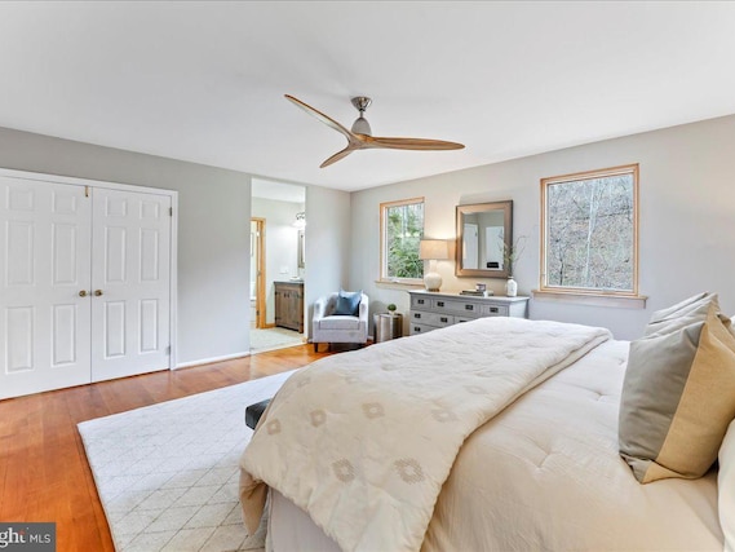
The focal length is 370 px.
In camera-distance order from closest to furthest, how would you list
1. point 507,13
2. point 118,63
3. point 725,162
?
point 507,13, point 118,63, point 725,162

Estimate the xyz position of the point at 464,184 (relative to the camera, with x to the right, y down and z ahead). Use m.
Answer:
(1.22, -1.15, 4.57)

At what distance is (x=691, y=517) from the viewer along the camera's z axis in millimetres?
767

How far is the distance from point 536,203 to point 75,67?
3.97m

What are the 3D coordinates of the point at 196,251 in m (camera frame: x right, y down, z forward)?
(-2.06, -0.30, 4.53)

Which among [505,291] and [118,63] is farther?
[505,291]

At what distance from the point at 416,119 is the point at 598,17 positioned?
143cm

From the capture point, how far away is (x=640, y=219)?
126 inches

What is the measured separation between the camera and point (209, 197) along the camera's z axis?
461 centimetres

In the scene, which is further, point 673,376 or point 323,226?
point 323,226

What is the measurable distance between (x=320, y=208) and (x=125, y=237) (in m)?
2.61

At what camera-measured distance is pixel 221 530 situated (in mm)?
1751

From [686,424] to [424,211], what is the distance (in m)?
4.38

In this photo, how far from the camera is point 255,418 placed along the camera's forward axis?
208 centimetres

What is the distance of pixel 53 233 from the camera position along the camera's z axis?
11.9ft

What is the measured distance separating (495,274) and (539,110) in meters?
1.93

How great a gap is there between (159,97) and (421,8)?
6.61ft

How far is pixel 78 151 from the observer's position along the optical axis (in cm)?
376

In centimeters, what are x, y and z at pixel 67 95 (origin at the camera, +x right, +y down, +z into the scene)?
(-214, -130, 271)

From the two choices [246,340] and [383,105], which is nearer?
[383,105]

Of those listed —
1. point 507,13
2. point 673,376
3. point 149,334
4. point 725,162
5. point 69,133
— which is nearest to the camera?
point 673,376

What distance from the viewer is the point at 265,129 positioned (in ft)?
10.8

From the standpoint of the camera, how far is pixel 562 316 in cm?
371
